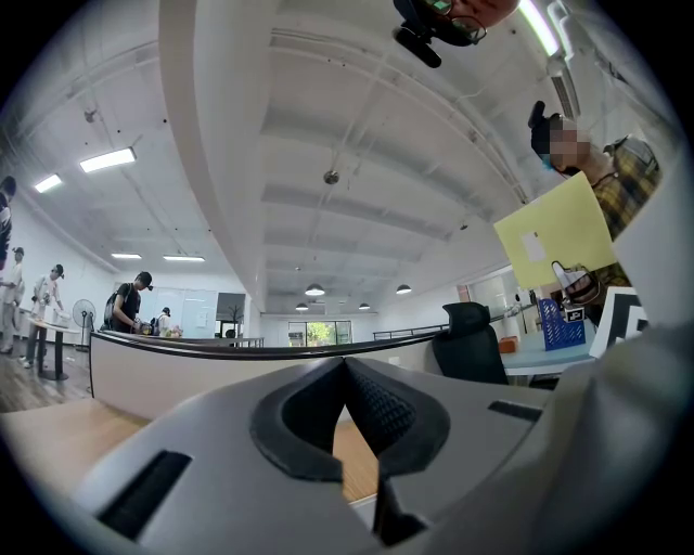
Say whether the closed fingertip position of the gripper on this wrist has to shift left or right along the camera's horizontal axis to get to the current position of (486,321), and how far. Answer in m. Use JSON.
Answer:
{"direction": "right", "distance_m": 0.787}

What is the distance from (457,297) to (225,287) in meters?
7.078

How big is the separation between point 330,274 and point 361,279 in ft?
4.785

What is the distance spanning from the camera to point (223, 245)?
1.773 m

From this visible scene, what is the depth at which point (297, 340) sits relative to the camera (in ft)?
18.270

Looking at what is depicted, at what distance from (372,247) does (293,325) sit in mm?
3893

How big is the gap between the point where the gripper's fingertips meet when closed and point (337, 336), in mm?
6351

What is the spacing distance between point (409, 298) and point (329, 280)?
10.129 ft

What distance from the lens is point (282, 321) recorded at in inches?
222.18

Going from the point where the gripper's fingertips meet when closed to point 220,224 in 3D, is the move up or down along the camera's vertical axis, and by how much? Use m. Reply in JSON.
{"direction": "up", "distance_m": 0.618}

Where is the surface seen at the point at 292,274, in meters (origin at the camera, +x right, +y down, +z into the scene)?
(-1.760, -0.150, 5.511)

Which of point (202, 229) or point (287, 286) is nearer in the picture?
point (202, 229)

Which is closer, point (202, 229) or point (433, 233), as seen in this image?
point (202, 229)

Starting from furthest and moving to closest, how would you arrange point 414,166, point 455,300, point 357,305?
point 357,305
point 455,300
point 414,166

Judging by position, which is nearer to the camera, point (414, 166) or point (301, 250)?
point (414, 166)

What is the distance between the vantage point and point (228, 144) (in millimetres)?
995

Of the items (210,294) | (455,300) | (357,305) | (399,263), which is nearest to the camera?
(210,294)

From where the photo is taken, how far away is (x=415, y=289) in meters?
5.622

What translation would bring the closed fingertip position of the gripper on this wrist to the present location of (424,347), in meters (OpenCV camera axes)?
(0.364, 0.260, 0.561)

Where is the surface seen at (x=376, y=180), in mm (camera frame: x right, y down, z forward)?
(647, -1899, 2827)

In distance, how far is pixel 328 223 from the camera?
3.860 metres

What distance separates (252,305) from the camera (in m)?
4.573

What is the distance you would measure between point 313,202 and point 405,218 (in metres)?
2.362

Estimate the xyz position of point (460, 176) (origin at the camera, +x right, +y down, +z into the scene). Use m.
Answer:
(2.350, -2.072, 2.545)

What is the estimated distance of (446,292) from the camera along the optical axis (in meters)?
4.782

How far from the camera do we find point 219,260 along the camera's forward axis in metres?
4.053

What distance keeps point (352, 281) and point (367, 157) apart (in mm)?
4788
